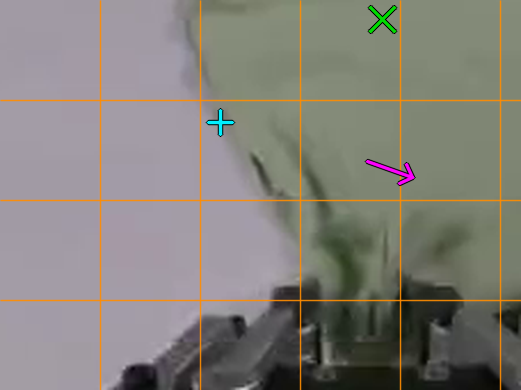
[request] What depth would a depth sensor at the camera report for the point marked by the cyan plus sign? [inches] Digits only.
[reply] 15.5
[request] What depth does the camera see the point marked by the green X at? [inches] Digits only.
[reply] 16.6
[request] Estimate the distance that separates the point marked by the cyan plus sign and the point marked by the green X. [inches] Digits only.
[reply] 4.4
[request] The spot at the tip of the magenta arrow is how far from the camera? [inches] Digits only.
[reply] 12.9
